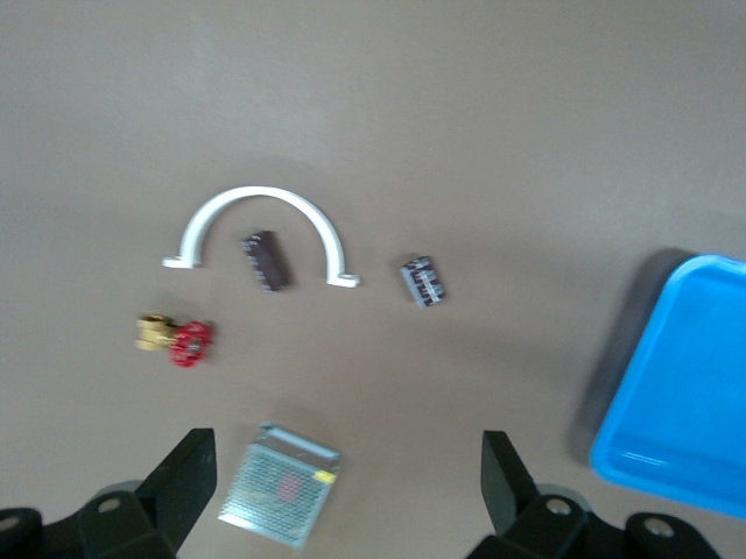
**Which way should the gripper move sideways to bump into the white curved bracket, right or left, from the camera's view?**
left

**Which gripper side, right or left, should face away from the white curved bracket for a sideways push, as the camera sees it?**
right

**Does the red-handled brass valve fall inside the right half of the frame?**
no

